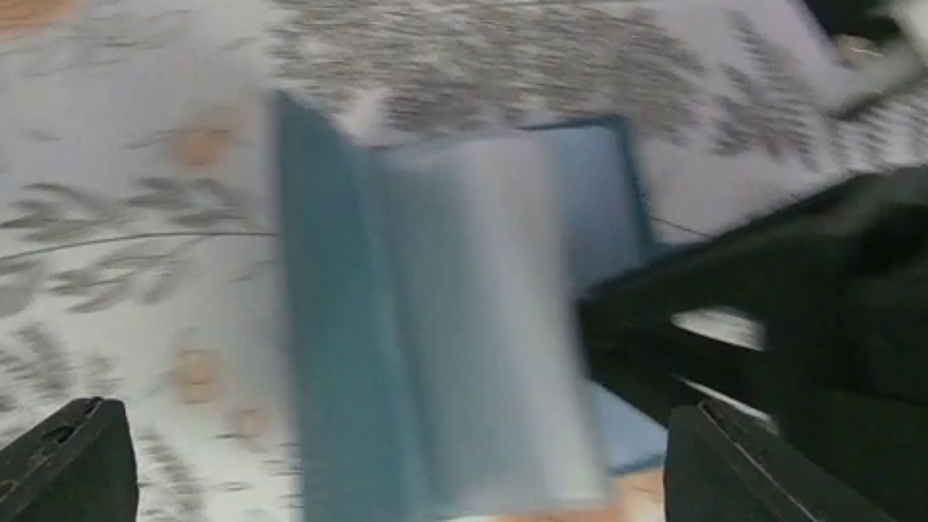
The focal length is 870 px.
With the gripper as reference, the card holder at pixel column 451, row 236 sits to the right.
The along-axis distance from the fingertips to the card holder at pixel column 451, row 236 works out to 5 inches.
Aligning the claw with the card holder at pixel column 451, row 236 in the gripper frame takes 1 inch right and 2 inches down.
